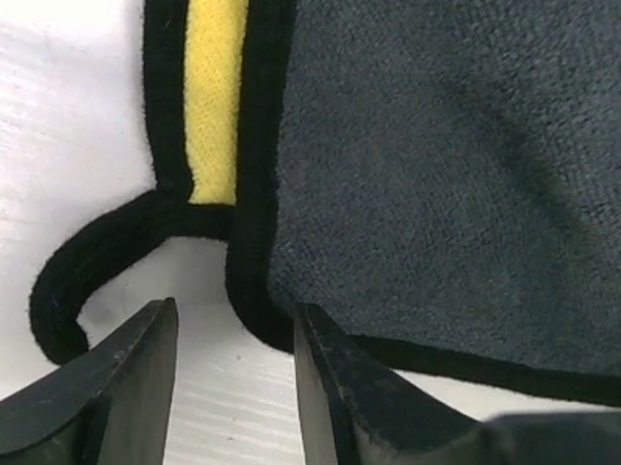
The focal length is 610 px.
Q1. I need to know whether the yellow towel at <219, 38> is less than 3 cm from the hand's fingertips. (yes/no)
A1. No.

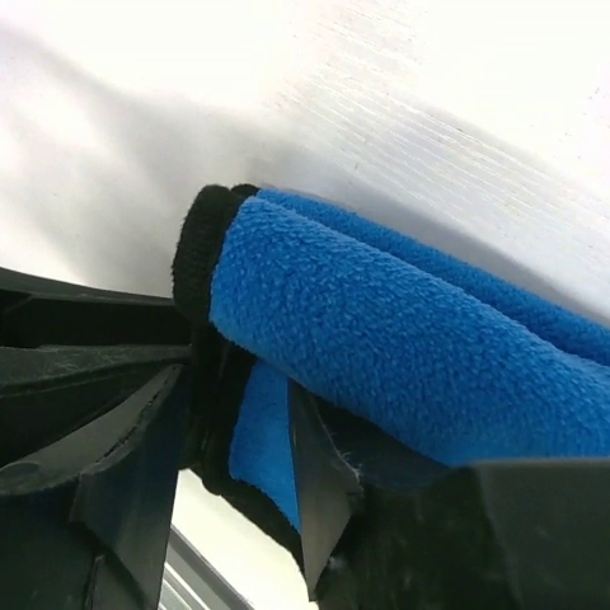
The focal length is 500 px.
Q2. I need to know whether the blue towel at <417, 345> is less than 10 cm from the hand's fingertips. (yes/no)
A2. Yes.

